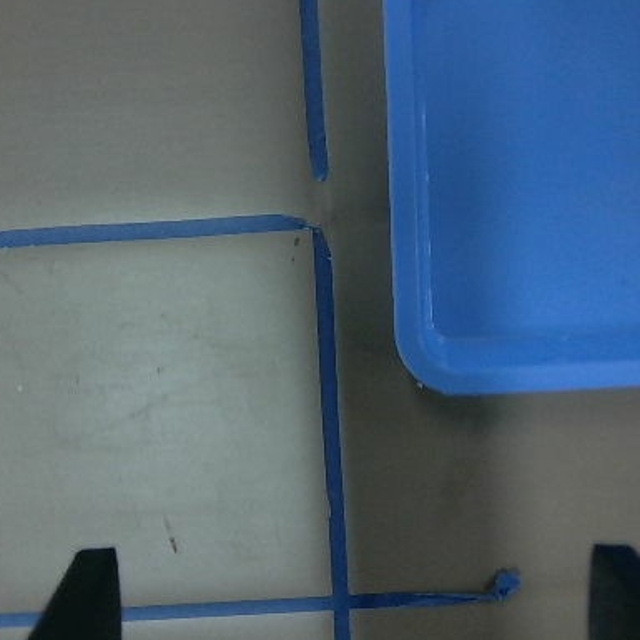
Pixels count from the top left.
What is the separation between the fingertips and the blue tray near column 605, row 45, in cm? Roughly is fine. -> 36 cm
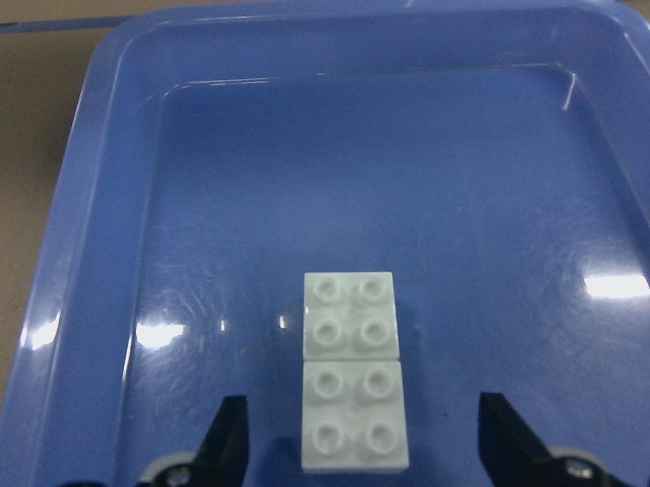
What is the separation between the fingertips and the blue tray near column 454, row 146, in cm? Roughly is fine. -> 13 cm
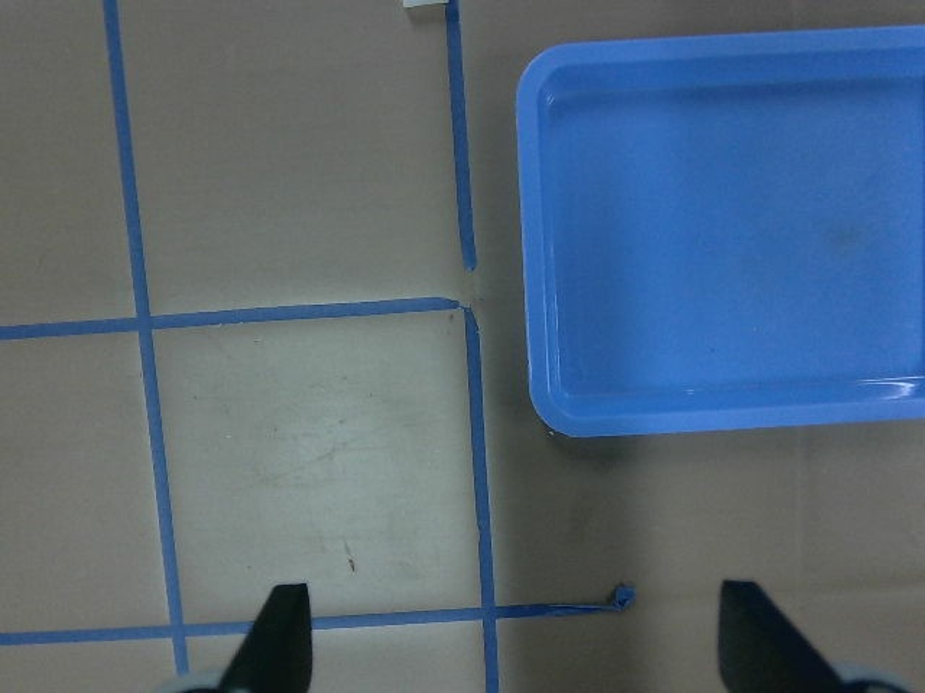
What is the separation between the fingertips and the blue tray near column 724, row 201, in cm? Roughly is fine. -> 40 cm
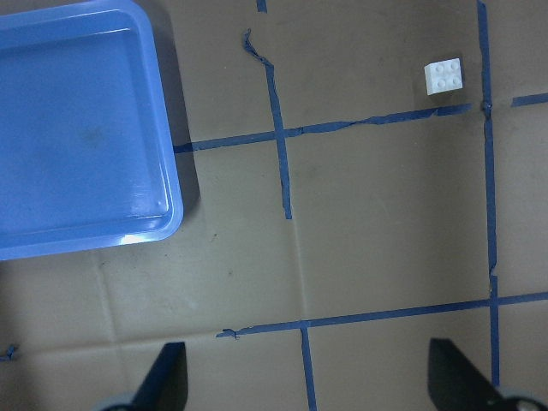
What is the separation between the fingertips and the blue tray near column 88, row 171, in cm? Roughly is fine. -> 41 cm
